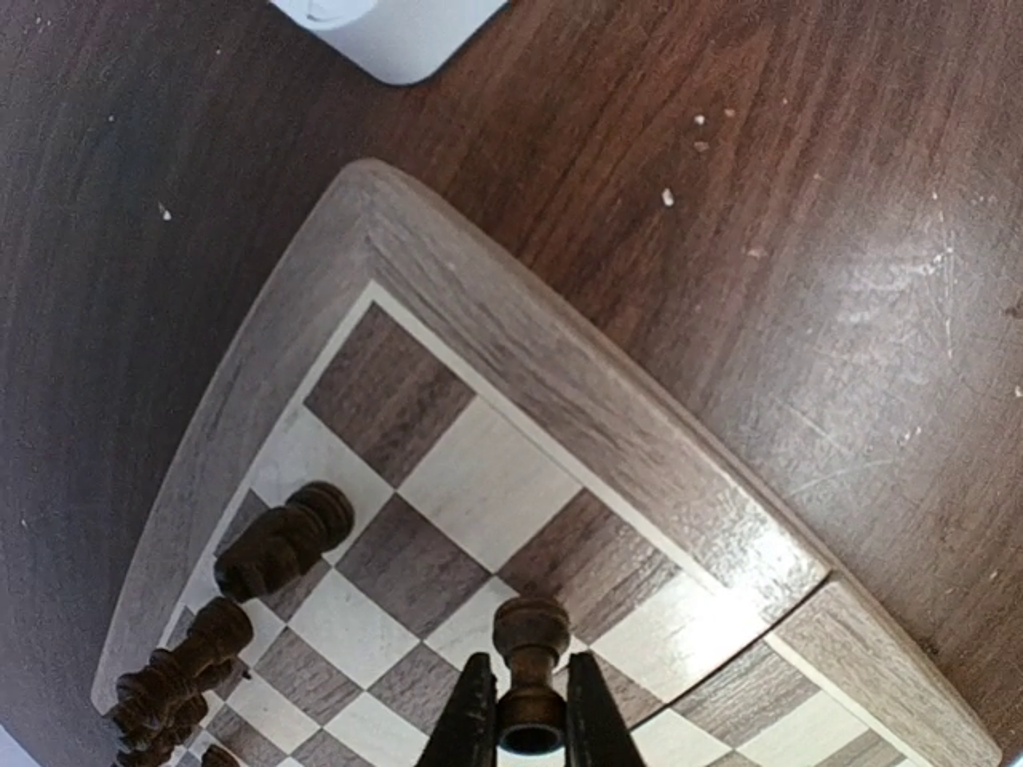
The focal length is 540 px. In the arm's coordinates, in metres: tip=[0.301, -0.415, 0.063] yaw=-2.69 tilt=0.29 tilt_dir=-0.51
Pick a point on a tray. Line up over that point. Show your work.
Tray: pixel (392, 32)
Going straight down, the gripper lands at: (532, 678)
Gap right in the picture ≈ -0.034 m
Gap up in the picture ≈ 0.128 m
Picture right, in the arm's axes = (cos(yaw), sin(yaw)) = (cos(-2.69), sin(-2.69)) = (-0.900, -0.436)
Picture up, in the arm's axes = (-sin(yaw), cos(yaw)) = (0.436, -0.900)
Move = gap right × picture right + gap up × picture up = -0.034 × (-0.900, -0.436) + 0.128 × (0.436, -0.900) = (0.086, -0.100) m
Goal = tip + move = (0.301, -0.415) + (0.086, -0.100) = (0.387, -0.515) m
Distance to move = √(0.086² + (-0.100)²) = 0.132 m
Lined up already (within 0.02 m)? 0.132 ≥ 0.02, so no
